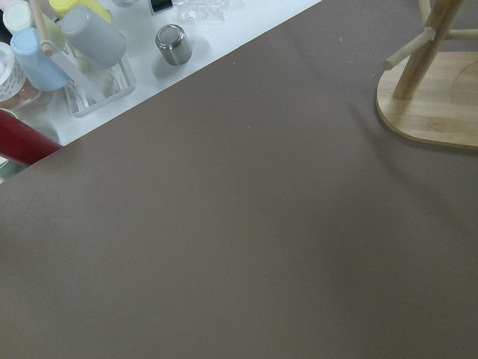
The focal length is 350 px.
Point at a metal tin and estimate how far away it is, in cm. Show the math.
Pixel: (172, 39)
Edges: (160, 51), (186, 38)
Size in pixels = √((186 − 160)² + (51 − 38)²) = 29 px
Physical size ≈ 5.3 cm
Depth = focal length × physical size / size in pixels = 350 × 5.3 / 29 = 64.0 cm
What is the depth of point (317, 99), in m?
0.491
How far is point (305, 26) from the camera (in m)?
0.529
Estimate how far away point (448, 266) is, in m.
0.401
